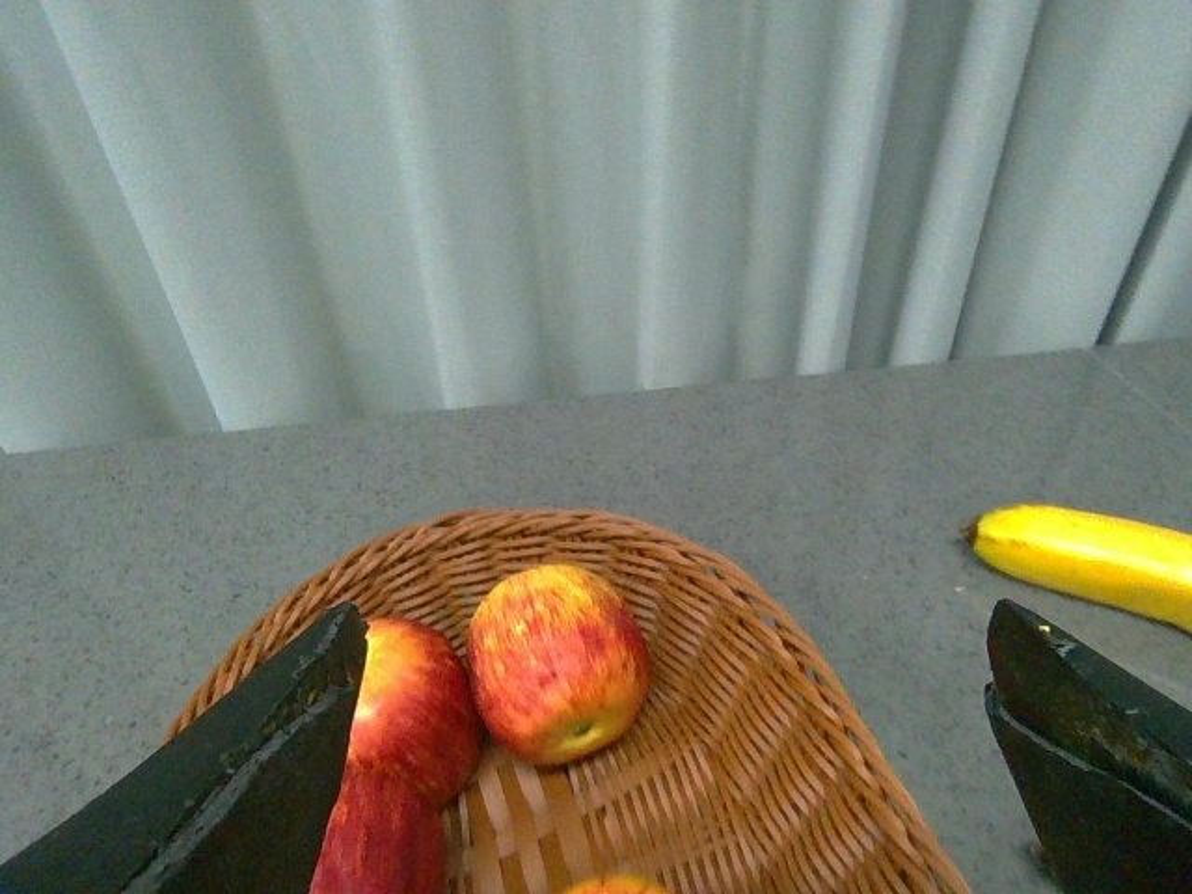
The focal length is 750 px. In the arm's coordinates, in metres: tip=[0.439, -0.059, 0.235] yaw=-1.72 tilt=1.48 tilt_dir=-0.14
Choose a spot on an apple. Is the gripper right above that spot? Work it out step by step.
Apple: at (555, 643)
Where the gripper would land: below the picture
Error right in the picture ≈ -0.027 m
Error up in the picture ≈ 0.107 m
Picture right, in the arm's axes = (cos(yaw), sin(yaw)) = (cos(-1.72), sin(-1.72)) = (-0.149, -0.989)
Picture up, in the arm's axes = (-sin(yaw), cos(yaw)) = (0.989, -0.149)
Move = error right * picture right + error up * picture up = -0.027 * (-0.149, -0.989) + 0.107 * (0.989, -0.149) = (0.110, 0.011) m
Goal = tip + move = (0.439, -0.059) + (0.110, 0.011) = (0.549, -0.048) m
Distance to move = sqrt(0.110^2 + 0.011^2) = 0.111 m
Lined up (within 0.02 m)? 0.111 >= 0.02, so no
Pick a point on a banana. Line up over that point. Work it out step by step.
Banana: at (1120, 563)
Where the gripper would land: below the picture
Error right in the picture ≈ 0.235 m
Error up in the picture ≈ 0.188 m
Picture right, in the arm's axes = (cos(yaw), sin(yaw)) = (cos(-1.72), sin(-1.72)) = (-0.149, -0.989)
Picture up, in the arm's axes = (-sin(yaw), cos(yaw)) = (0.989, -0.149)
Move = error right * picture right + error up * picture up = 0.235 * (-0.149, -0.989) + 0.188 * (0.989, -0.149) = (0.151, -0.260) m
Goal = tip + move = (0.439, -0.059) + (0.151, -0.260) = (0.590, -0.319) m
Distance to move = sqrt(0.151^2 + (-0.260)^2) = 0.301 m
Lined up before the move (within 0.02 m)? 0.301 >= 0.02, so no
